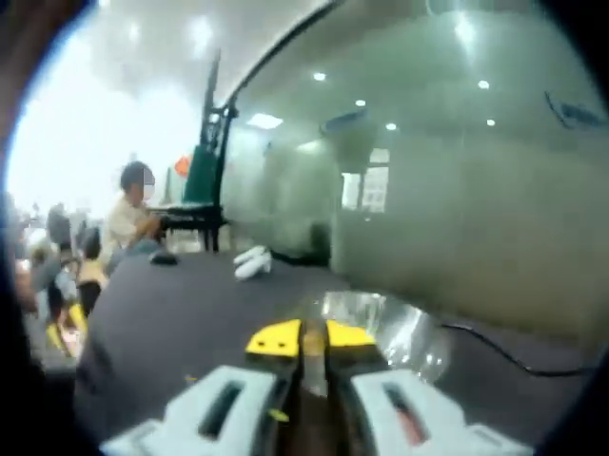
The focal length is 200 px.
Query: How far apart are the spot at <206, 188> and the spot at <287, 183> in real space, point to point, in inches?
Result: 15.6 in.
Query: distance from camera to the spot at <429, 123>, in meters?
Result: 0.406 m.
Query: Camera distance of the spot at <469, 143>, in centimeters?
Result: 33.0 cm.
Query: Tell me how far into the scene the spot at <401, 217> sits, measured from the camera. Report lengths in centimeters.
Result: 50.6 cm.
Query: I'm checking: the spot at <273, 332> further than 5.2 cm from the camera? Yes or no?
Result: Yes.
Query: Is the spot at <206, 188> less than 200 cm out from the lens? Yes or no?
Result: Yes.
